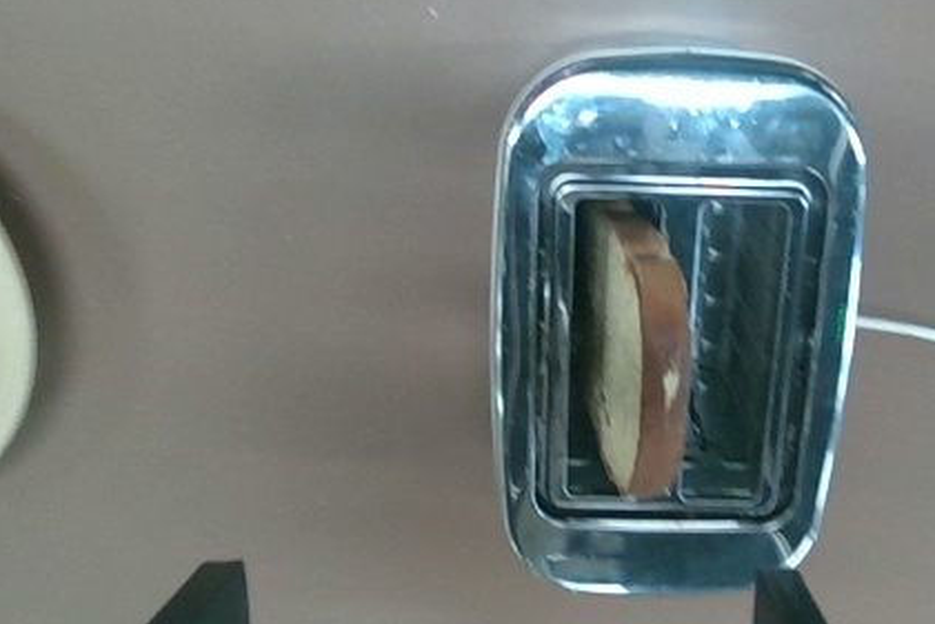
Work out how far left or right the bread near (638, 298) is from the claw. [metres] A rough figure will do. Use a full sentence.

I need to move sideways to line up with the bread near (638, 298), and the move is 0.04m right.

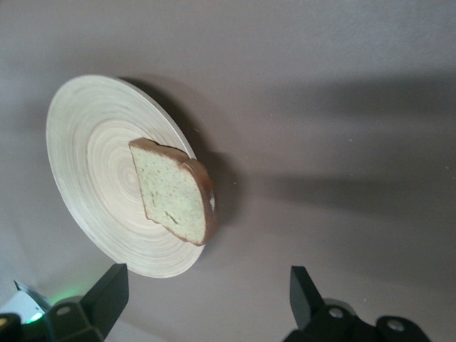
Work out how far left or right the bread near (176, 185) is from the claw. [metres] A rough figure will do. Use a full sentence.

I need to move sideways to line up with the bread near (176, 185), and the move is 0.05m left.

